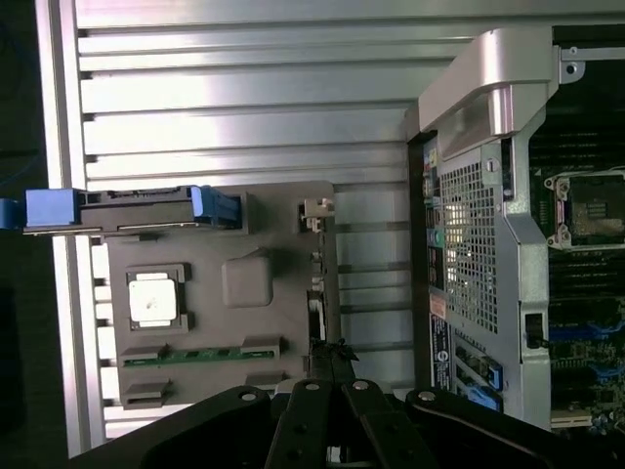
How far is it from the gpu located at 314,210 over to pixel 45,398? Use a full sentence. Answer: Pixel 45,398 lies at a distance from the gpu located at 314,210 of about 142.3 centimeters.
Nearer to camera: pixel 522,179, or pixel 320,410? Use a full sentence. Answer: From the camera's viewpoint, the closer of pixel 522,179 and pixel 320,410 is pixel 320,410.
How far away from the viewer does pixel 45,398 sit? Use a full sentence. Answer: Pixel 45,398 sits 124.0 centimeters from the camera.
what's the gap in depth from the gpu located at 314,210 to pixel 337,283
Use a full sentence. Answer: Along the optical axis, pixel 337,283 is offset behind the gpu located at 314,210 by 12.5 centimeters.
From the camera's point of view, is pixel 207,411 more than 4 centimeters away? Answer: Yes.
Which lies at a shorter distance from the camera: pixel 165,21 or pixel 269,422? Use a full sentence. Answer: When pixel 165,21 and pixel 269,422 are compared by distance to the camera, the closer is pixel 269,422.
